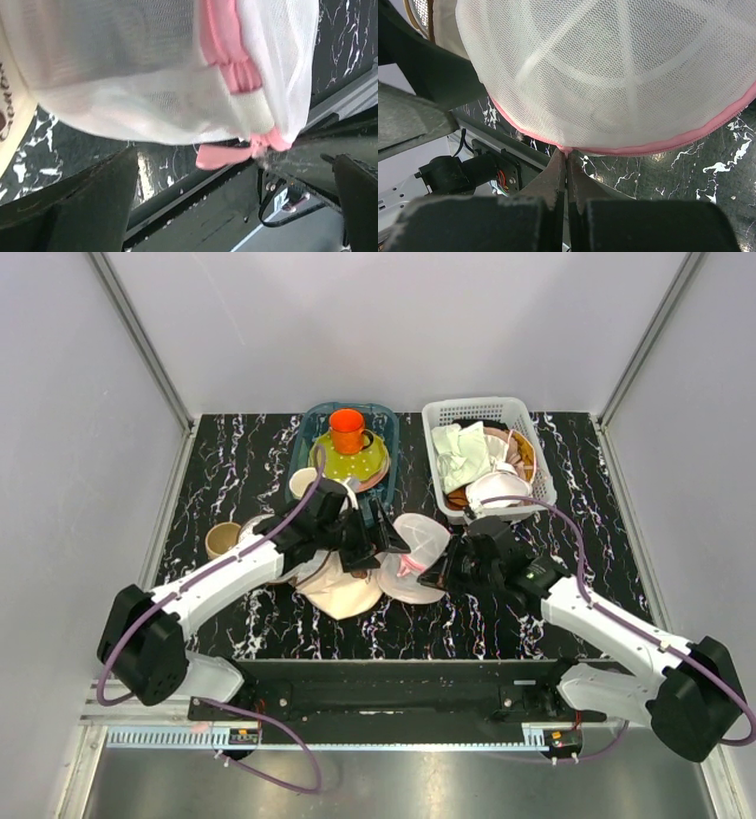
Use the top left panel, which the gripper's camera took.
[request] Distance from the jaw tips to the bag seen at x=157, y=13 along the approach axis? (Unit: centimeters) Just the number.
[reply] 3.6
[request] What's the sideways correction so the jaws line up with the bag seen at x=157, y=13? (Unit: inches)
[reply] 1.2 to the left
